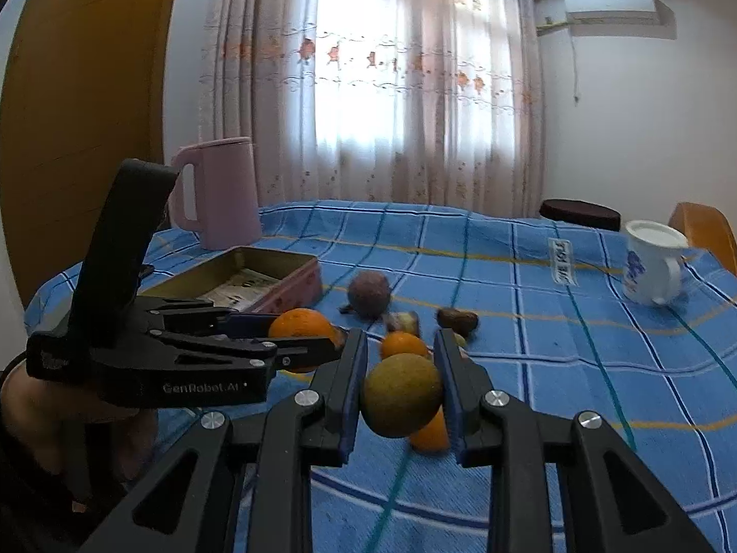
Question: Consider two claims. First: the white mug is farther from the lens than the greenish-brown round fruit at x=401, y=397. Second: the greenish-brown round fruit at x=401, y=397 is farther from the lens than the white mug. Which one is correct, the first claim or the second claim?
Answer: the first claim

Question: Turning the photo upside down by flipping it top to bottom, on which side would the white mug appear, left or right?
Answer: right

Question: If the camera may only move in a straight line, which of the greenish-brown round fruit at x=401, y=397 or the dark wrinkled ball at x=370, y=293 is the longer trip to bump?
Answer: the dark wrinkled ball

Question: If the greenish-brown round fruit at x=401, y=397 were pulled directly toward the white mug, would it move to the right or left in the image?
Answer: right

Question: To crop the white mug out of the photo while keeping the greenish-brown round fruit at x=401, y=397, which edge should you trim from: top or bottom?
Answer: top

